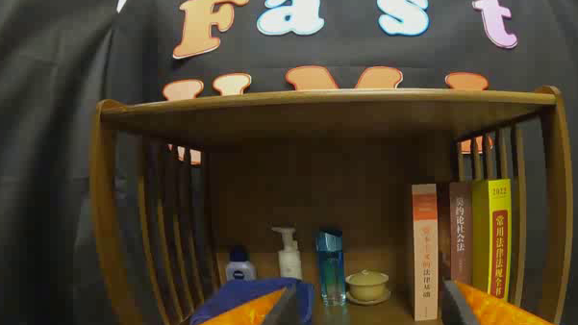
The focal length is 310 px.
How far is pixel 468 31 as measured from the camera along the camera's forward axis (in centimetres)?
96.4

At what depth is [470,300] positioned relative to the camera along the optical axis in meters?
0.108

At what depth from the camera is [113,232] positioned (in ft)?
1.081

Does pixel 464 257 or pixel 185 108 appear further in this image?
pixel 464 257

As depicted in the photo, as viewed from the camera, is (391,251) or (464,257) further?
(391,251)

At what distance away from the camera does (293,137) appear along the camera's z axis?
549 millimetres

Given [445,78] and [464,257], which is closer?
[464,257]

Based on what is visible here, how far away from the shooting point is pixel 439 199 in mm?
477

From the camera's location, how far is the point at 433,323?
417 mm

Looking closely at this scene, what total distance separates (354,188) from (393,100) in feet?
1.170

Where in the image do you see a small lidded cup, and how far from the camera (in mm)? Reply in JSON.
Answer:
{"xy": [367, 285], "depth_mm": 524}

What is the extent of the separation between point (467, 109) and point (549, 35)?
1228 millimetres

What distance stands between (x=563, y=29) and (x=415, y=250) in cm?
143.6

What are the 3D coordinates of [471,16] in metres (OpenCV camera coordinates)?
(0.686, -0.688, 0.974)

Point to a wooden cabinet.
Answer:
[329,124]

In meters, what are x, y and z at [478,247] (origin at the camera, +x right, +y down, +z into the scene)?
(0.289, 0.157, 0.411)

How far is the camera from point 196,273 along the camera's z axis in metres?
0.548

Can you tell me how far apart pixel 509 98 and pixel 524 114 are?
0.086 m

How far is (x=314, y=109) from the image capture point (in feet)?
1.124
